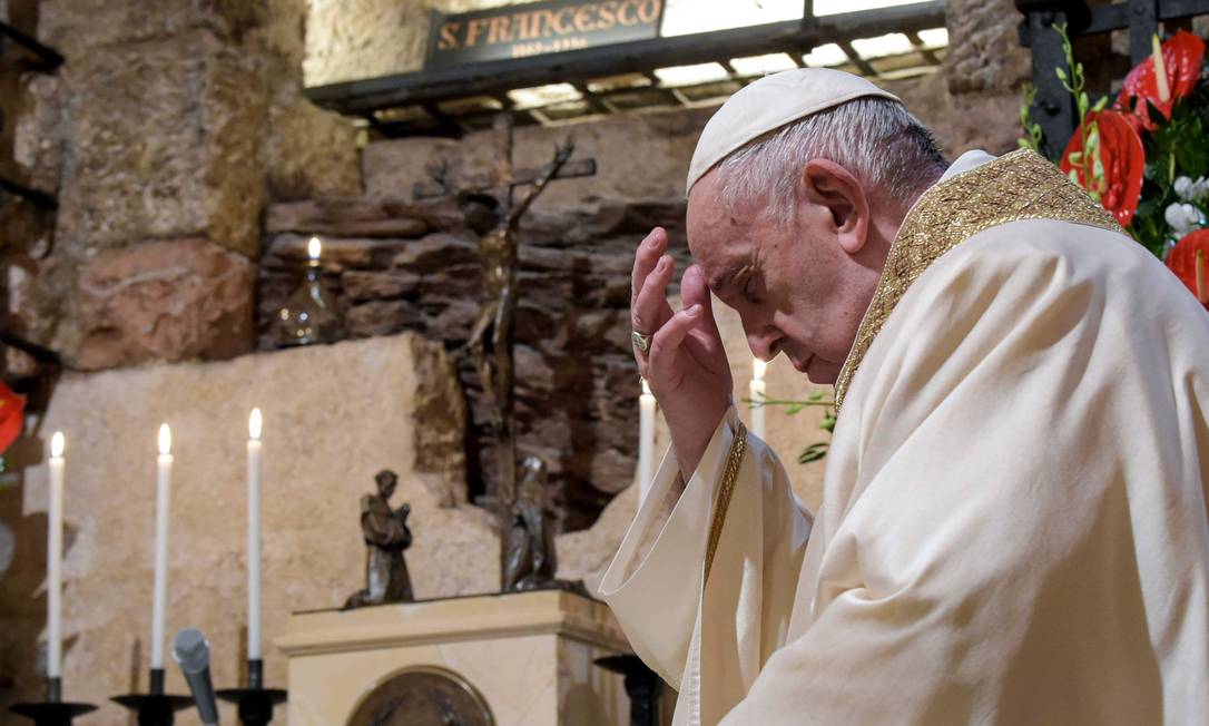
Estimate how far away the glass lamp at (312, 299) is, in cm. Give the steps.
Endpoints: (310, 237), (321, 344)
Actual size ~ 28.9 cm
Size in pixels = sqrt((321 - 310)**2 + (344 - 237)**2) = 108 px
Focal length ~ 1850 px
Depth = focal length * actual size / size in pixels = 1850 * 28.9 / 108 = 495.0 cm
